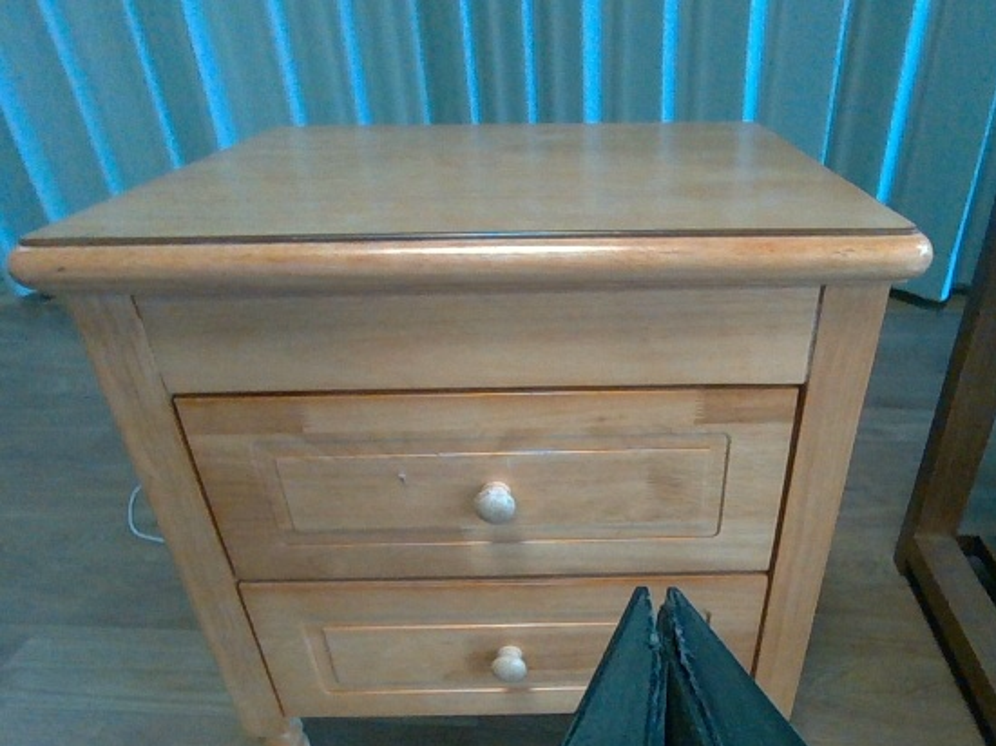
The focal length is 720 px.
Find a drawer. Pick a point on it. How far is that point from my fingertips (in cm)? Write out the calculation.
Where the fingertips would meet: pixel (637, 605), depth: about 10.0 cm
Drawer: pixel (634, 480), depth: about 45.5 cm
Forward = object depth - fingertip depth = 45.5 - 10.0 = 35.5 cm
Right of the fingertips: about 2.6 cm
Down from the fingertips: about 0.1 cm
Total distance = sqrt(forward^2 + right^2 + down^2) = sqrt(35.5^2 + 2.6^2 + 0.1^2) = 35.6 cm
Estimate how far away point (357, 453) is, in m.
0.441
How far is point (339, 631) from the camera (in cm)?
52.3
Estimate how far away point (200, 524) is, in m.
0.465
